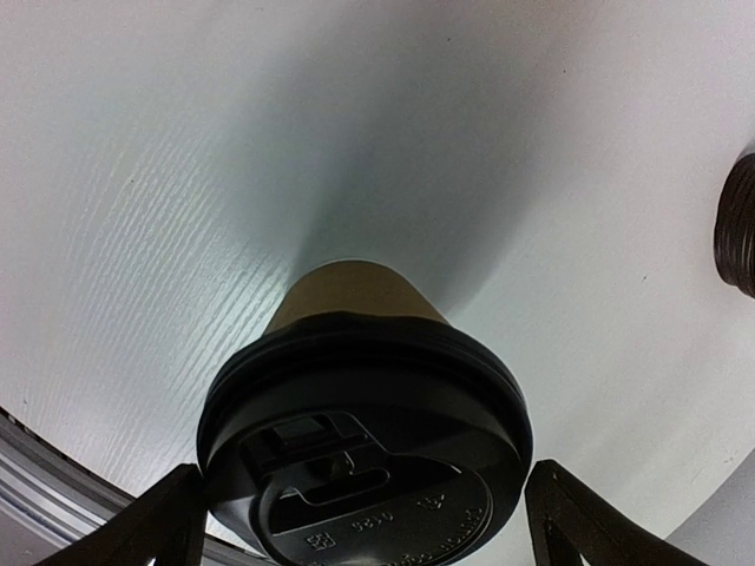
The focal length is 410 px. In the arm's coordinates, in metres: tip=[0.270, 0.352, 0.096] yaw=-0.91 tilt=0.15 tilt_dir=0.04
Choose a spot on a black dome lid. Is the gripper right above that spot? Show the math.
Black dome lid: at (366, 454)
Spot straight below the gripper: (366, 490)
Error right in the picture ≈ -0.001 m
Error up in the picture ≈ 0.023 m
Picture right, in the arm's axes = (cos(yaw), sin(yaw)) = (cos(-0.91), sin(-0.91)) = (0.614, -0.790)
Picture up, in the arm's axes = (-sin(yaw), cos(yaw)) = (0.790, 0.614)
Move = error right * picture right + error up * picture up = -0.001 * (0.614, -0.790) + 0.023 * (0.790, 0.614) = (0.018, 0.015) m
Target = tip + move = (0.270, 0.352) + (0.018, 0.015) = (0.288, 0.367) m
Length of the move = sqrt(0.018^2 + 0.015^2) = 0.023 m
Lined up (within 0.02 m)? 0.023 >= 0.02, so no
